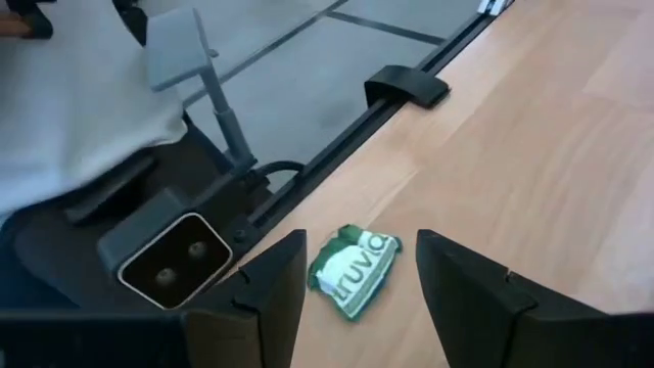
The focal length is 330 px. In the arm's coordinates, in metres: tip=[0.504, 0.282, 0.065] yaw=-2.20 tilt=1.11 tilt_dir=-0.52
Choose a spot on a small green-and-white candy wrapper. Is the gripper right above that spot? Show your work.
Small green-and-white candy wrapper: at (351, 266)
Going straight down, the gripper lands at: (381, 313)
Gap right in the image ~ -0.013 m
Gap up in the image ~ 0.021 m
Image right, in the arm's axes = (cos(yaw), sin(yaw)) = (cos(-2.20), sin(-2.20)) = (-0.589, -0.808)
Image up, in the arm's axes = (-sin(yaw), cos(yaw)) = (0.808, -0.589)
Move = gap right * image right + gap up * image up = -0.013 * (-0.589, -0.808) + 0.021 * (0.808, -0.589) = (0.025, -0.002) m
New position = tip + move = (0.504, 0.282) + (0.025, -0.002) = (0.529, 0.280) m
Length of the move = sqrt(0.025**2 + (-0.002)**2) = 0.025 m
Lined up (within 0.02 m)? 0.025 >= 0.02, so no
